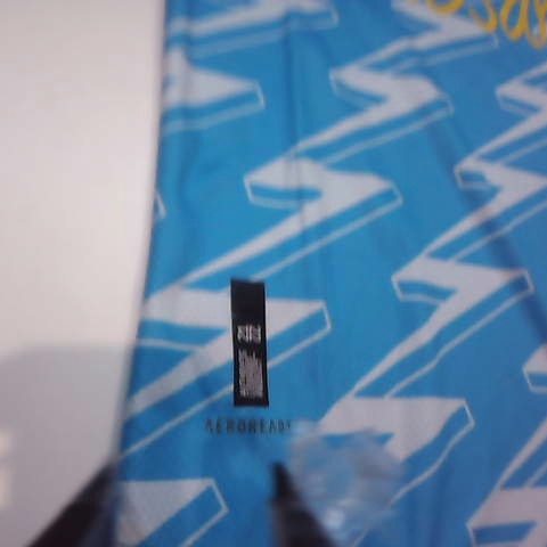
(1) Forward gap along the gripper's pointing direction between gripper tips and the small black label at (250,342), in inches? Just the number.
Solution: 4.3
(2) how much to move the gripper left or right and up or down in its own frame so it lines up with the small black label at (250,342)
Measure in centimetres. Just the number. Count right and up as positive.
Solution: (1.0, -5.0)
